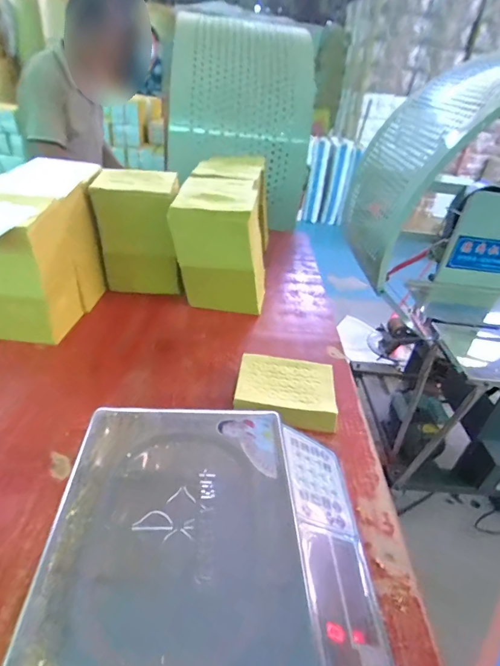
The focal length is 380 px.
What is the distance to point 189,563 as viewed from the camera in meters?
0.334

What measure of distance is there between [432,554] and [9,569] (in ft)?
4.990

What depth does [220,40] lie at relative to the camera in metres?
1.140

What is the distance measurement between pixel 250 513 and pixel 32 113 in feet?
4.919

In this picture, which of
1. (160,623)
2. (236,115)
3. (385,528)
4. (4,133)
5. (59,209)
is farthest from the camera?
(4,133)

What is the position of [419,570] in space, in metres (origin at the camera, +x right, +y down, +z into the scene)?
(0.635, 0.893, 1.431)

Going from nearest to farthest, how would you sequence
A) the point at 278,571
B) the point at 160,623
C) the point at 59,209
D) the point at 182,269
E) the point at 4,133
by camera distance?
the point at 160,623 → the point at 278,571 → the point at 59,209 → the point at 182,269 → the point at 4,133

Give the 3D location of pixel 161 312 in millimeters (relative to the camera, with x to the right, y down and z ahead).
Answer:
(-190, -45, 819)

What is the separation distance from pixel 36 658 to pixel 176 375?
0.428m

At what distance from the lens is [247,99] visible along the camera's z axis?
3.914ft

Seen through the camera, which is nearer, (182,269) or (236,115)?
(182,269)

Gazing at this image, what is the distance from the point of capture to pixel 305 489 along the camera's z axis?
441 millimetres

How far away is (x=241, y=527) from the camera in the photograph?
0.366 m

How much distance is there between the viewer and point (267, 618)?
0.311 meters

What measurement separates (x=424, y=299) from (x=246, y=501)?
1.224 meters

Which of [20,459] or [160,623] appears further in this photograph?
[20,459]

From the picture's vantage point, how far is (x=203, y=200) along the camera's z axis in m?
0.754

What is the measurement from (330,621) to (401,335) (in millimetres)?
1267

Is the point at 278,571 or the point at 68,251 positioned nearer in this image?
the point at 278,571

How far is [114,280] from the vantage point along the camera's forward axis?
2.910 feet

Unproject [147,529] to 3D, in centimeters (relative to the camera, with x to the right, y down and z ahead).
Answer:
(-9.5, 18.2, 35.3)

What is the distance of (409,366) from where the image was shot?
1.786 meters

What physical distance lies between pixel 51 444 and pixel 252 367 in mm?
322
